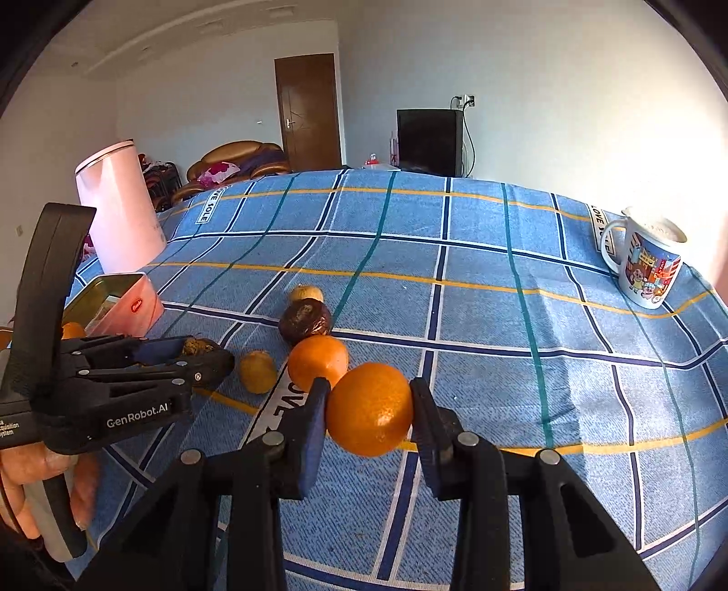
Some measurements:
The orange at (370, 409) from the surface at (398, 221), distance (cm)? 27.6
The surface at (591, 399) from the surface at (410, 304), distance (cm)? 16.3
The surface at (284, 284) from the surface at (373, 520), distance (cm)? 21.7
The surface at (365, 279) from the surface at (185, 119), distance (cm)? 447.9
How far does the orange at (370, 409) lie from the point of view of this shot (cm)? 9.8
